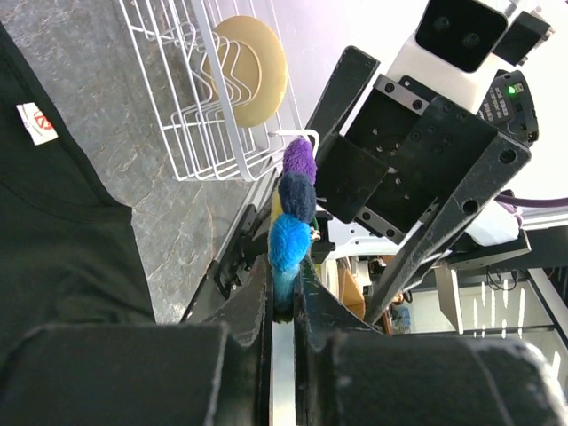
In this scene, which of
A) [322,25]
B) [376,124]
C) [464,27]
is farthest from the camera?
[322,25]

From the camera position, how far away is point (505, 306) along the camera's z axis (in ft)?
13.317

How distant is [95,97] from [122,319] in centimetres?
21.2

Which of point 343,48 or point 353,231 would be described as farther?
point 343,48

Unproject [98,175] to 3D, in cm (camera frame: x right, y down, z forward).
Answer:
(-17.8, -3.7, 32.3)

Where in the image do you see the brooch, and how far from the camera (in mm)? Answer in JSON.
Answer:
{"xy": [292, 232], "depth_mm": 104}

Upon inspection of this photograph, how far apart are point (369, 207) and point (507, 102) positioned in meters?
0.125

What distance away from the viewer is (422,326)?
152.19 inches

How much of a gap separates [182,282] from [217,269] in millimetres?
83

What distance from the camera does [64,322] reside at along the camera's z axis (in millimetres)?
264

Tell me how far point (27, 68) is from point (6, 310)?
178 mm

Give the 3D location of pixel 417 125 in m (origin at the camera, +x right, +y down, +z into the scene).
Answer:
(0.077, -0.053, 0.208)

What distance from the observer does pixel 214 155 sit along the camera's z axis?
1.768ft

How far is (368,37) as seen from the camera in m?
0.640

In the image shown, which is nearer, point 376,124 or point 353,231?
point 376,124

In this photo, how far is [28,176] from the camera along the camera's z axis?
25.7 centimetres

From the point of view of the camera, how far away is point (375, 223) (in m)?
0.241

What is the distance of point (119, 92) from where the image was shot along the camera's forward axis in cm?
36.5
